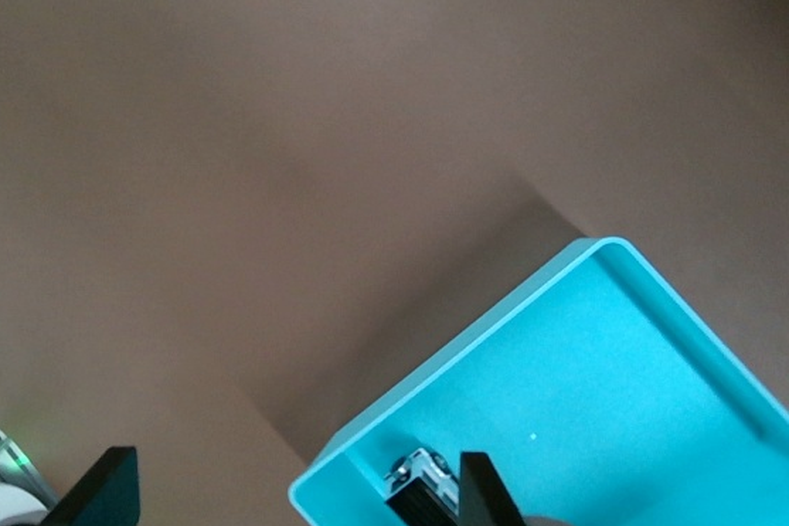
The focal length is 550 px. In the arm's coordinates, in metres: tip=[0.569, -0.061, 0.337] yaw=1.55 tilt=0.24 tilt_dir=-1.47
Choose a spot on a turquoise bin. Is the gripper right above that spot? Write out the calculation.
Turquoise bin: at (623, 427)
Spot straight below the gripper: (414, 275)
Error right in the picture ~ 0.180 m
Error up in the picture ~ -0.126 m
Picture right, in the arm's axes = (cos(yaw), sin(yaw)) = (cos(1.55), sin(1.55)) = (0.021, 1.000)
Picture up, in the arm's axes = (-sin(yaw), cos(yaw)) = (-1.000, 0.021)
Move = error right * picture right + error up * picture up = 0.180 * (0.021, 1.000) + (-0.126) * (-1.000, 0.021) = (0.130, 0.177) m
Goal = tip + move = (0.569, -0.061) + (0.130, 0.177) = (0.699, 0.116) m
Distance to move = sqrt(0.130**2 + 0.177**2) = 0.220 m
Lined up (within 0.02 m)? 0.220 >= 0.02, so no
